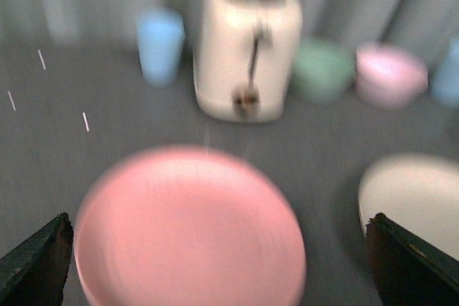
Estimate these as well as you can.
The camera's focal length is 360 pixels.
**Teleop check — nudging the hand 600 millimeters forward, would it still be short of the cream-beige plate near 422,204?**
No.

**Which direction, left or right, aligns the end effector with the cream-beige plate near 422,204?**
The answer is right.

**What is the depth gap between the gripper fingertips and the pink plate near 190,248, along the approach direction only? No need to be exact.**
Around 0.19 meters to go.

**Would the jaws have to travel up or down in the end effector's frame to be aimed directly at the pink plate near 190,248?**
For pointing at the pink plate near 190,248, the required vertical shift in the gripper's own frame is down.

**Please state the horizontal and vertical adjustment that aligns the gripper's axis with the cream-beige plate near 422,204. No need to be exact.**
You'd move 0.28 meters to the right and 0.21 meters down.

